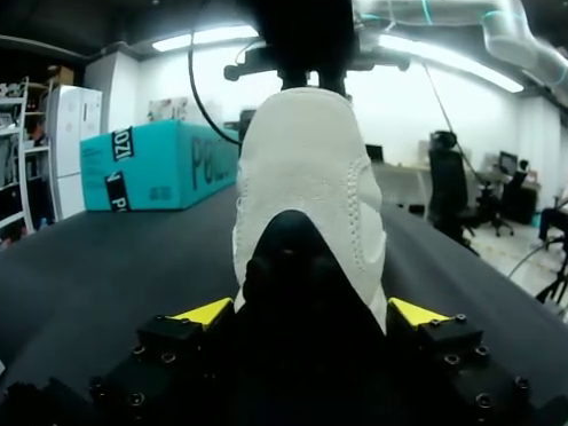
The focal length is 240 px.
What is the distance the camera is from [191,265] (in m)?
0.207

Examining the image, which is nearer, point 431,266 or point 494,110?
point 431,266

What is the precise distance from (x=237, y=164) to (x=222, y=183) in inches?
5.95

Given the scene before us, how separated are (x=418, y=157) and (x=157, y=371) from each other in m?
3.647

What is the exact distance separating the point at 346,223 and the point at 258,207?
0.036m

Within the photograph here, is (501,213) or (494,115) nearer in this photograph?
(501,213)

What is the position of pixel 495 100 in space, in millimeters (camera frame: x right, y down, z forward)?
(3626, -2070, 2679)

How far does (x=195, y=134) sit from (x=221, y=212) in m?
0.174

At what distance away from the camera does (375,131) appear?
117.54 inches

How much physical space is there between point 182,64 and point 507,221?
18.421 ft

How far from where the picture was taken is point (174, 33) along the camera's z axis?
2290mm

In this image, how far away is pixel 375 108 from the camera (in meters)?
2.913

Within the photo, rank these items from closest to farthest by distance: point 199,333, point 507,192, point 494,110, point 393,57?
point 199,333
point 393,57
point 507,192
point 494,110

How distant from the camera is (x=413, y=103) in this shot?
2.846 meters

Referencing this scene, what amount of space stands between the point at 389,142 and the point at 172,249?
10.923 ft

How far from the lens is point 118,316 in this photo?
125 millimetres

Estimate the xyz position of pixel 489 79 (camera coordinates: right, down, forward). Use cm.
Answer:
(339.3, -236.1, 251.2)

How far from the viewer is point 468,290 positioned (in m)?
0.145

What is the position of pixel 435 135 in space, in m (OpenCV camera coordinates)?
(1.258, -0.670, 1.676)

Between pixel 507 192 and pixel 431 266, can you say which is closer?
pixel 431 266

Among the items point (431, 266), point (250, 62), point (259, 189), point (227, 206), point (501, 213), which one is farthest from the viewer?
point (501, 213)

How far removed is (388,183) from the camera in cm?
322.7

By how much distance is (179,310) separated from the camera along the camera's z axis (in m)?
0.141
